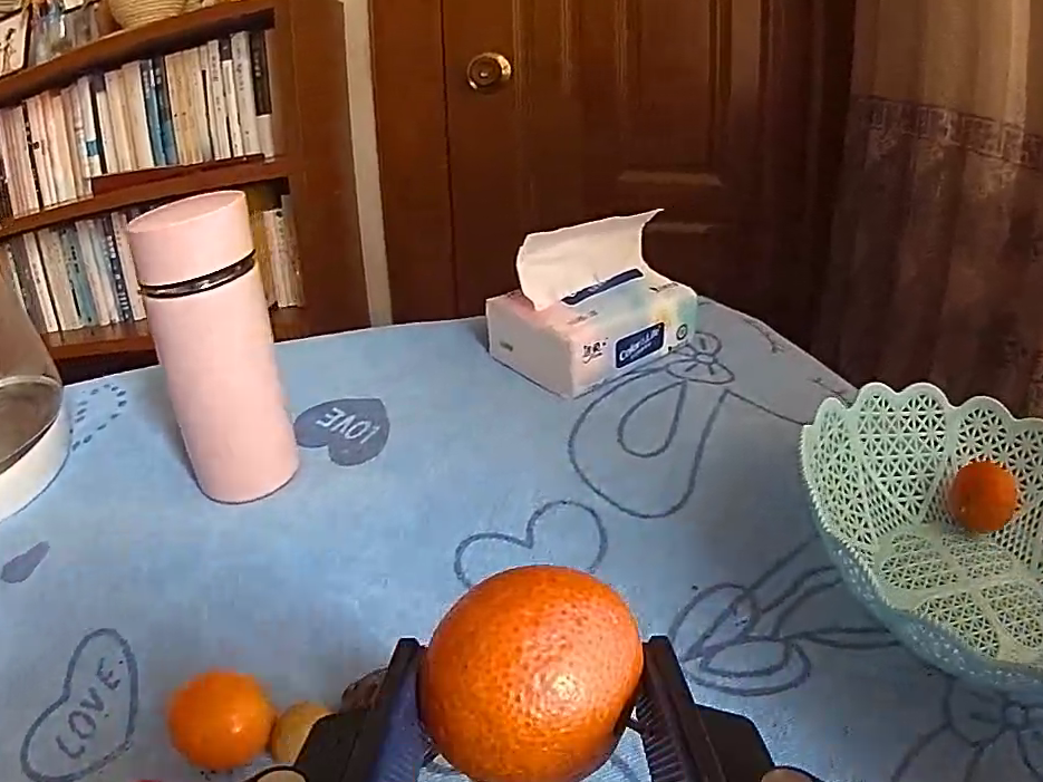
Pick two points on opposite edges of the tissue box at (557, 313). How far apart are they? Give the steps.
Real span ≈ 13.2 cm
Edge pixels: (489, 345), (651, 269)
Span in pixels = sqrt((651 - 489)^2 + (345 - 269)^2) = 179 px
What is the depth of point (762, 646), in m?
0.276
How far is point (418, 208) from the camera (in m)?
1.147
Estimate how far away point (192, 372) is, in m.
0.316
